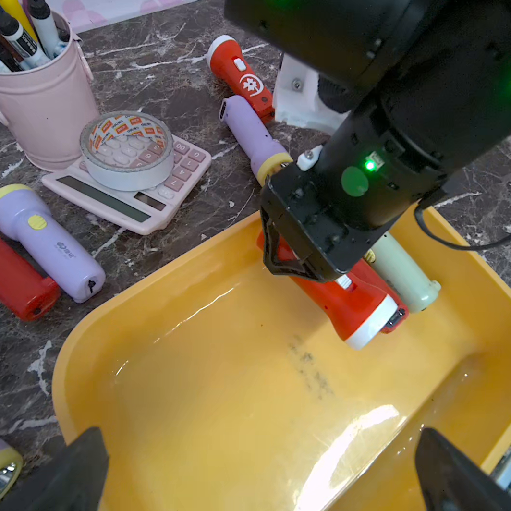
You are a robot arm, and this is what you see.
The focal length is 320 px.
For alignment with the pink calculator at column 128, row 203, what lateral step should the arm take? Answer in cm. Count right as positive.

-13.3

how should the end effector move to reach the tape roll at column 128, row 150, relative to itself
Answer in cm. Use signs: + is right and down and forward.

[-14.9, -2.7, +31.4]

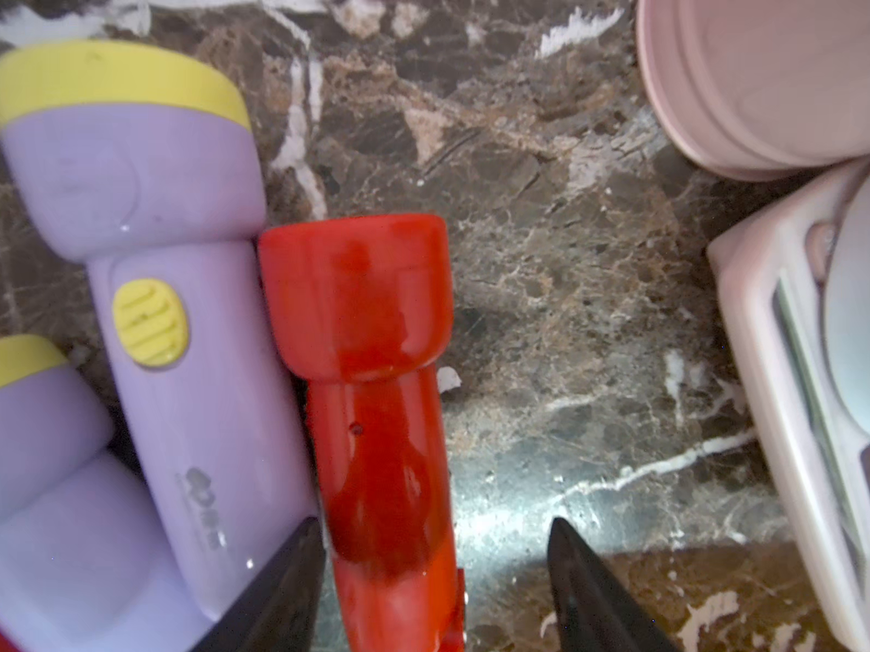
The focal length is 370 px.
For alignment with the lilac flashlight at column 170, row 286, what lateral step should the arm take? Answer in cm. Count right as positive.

-5.4

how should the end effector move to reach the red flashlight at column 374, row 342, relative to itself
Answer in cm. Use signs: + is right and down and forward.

[-1.3, -5.0, +0.6]

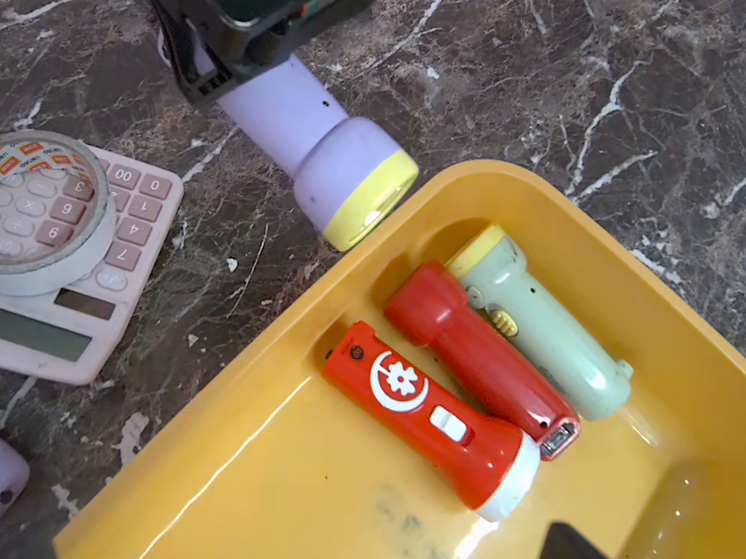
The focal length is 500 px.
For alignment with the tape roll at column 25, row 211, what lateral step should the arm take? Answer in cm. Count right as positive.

-16.4

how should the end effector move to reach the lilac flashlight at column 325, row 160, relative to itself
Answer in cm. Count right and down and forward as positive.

[+1.0, -3.3, +12.9]

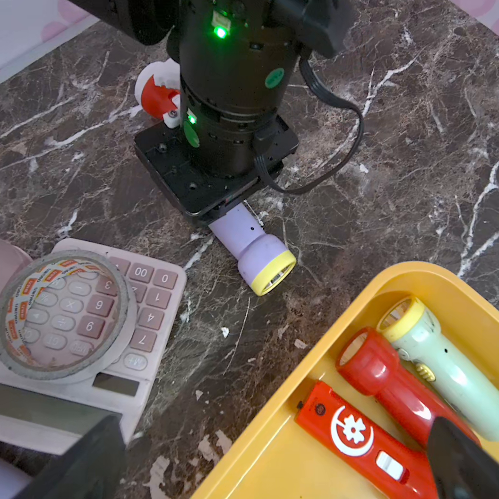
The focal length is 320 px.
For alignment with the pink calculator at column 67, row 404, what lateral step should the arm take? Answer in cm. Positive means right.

-14.9

